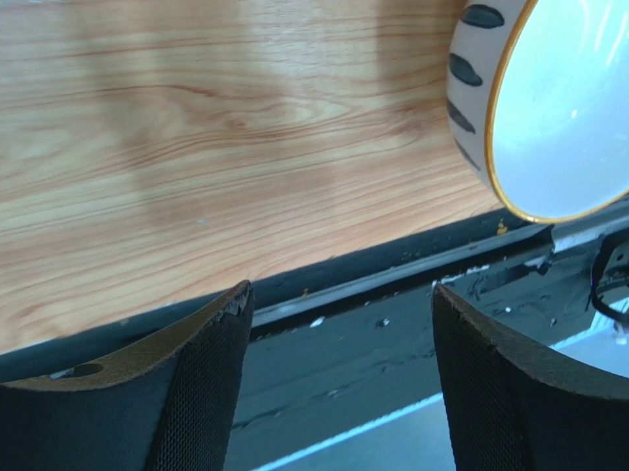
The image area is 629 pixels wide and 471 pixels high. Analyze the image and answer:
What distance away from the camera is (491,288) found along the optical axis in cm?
26.1

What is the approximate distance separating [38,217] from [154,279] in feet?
0.153

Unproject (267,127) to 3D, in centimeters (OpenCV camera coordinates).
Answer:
(-1.7, -3.9, 15.8)

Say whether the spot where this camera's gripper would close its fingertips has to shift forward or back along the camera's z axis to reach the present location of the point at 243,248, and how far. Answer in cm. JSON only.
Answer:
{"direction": "forward", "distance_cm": 3.6}

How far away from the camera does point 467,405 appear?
10.2 cm

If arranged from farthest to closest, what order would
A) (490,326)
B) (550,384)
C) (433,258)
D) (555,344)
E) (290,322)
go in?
(555,344), (433,258), (290,322), (490,326), (550,384)

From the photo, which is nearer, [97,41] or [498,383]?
[498,383]

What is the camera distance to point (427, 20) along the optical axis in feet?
0.505

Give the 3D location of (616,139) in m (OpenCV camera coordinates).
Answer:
(0.122, -0.039, 0.163)

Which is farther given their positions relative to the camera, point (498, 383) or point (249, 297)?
point (249, 297)

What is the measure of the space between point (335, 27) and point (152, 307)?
13.5 centimetres

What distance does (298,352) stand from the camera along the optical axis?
0.763 ft

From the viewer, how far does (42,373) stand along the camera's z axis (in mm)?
208

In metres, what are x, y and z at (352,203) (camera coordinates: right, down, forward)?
(0.017, -0.014, 0.190)

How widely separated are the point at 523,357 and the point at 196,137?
0.403ft

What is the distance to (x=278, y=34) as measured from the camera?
141 millimetres

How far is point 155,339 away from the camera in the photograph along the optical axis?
0.097 m

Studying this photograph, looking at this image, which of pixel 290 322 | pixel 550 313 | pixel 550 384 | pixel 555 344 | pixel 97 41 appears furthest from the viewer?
pixel 555 344

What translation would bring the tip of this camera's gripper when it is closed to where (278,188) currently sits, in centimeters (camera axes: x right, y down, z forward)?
(-2.4, -4.0, 2.5)

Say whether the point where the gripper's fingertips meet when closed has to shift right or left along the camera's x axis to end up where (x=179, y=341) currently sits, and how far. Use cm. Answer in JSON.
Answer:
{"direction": "left", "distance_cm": 3.9}

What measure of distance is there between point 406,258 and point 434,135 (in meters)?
0.083

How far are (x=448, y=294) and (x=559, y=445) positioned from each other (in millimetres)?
73

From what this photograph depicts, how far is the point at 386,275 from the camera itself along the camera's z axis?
24.2 cm

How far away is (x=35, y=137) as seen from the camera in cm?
13.6

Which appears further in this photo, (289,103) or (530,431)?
(289,103)

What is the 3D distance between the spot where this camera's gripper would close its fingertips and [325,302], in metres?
0.083

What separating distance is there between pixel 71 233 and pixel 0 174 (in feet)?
0.092
